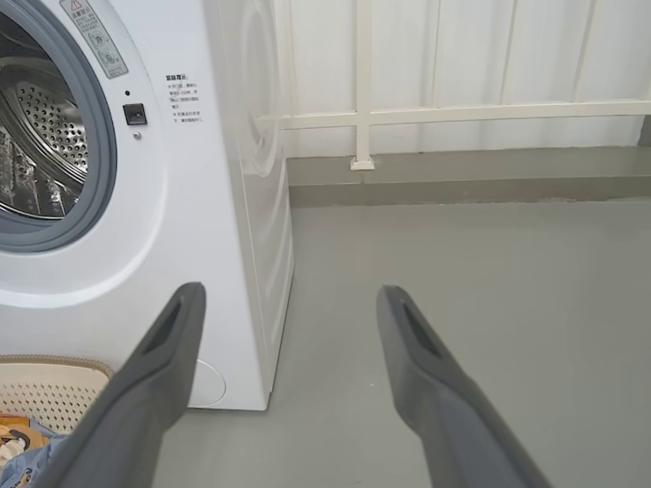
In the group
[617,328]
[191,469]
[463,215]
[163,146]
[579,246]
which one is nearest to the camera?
[163,146]

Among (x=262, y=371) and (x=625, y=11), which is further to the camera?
(x=625, y=11)

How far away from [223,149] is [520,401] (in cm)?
56.1

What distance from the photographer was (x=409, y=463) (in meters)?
0.602

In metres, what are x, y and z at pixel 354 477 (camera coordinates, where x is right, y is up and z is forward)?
(0.036, -0.298, 0.585)

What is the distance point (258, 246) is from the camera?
585 millimetres

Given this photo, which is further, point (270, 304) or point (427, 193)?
point (427, 193)

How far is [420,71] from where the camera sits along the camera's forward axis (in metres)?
1.300

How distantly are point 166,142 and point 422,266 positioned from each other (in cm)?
70.7

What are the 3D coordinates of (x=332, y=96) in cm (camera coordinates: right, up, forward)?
(2.1, 43.6, 129.7)

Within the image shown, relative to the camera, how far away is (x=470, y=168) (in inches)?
52.49

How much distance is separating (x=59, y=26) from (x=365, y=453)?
2.037 ft

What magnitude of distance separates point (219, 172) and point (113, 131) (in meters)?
0.124

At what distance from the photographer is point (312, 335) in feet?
2.695

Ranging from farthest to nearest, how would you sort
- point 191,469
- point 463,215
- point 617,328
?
point 463,215
point 617,328
point 191,469

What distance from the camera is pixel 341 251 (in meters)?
1.080

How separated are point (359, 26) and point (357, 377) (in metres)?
0.873

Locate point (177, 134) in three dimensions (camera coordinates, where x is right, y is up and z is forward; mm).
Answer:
(-148, 110, 425)

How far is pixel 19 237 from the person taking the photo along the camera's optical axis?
522 mm

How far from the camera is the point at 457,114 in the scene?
1.253m

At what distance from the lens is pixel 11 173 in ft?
1.930

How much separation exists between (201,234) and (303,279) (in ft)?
1.673

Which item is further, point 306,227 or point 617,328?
point 306,227
